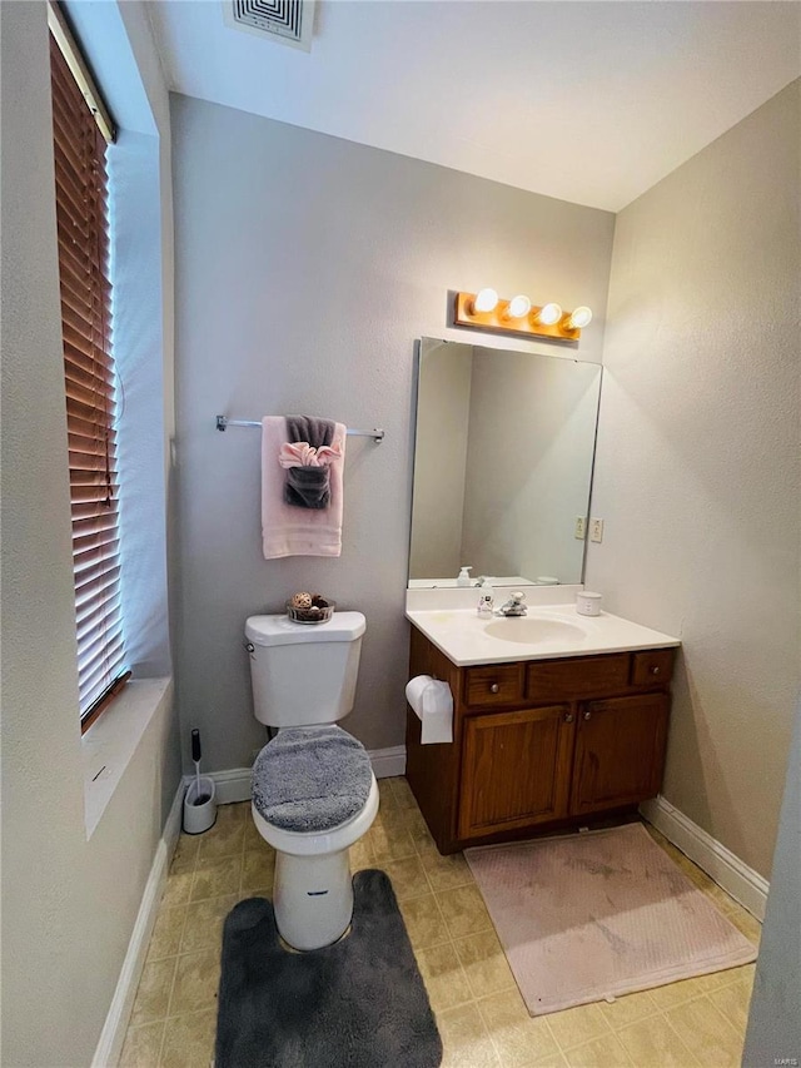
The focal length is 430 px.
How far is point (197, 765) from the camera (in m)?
1.634
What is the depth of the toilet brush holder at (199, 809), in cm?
162.5
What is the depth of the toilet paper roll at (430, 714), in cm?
144.4
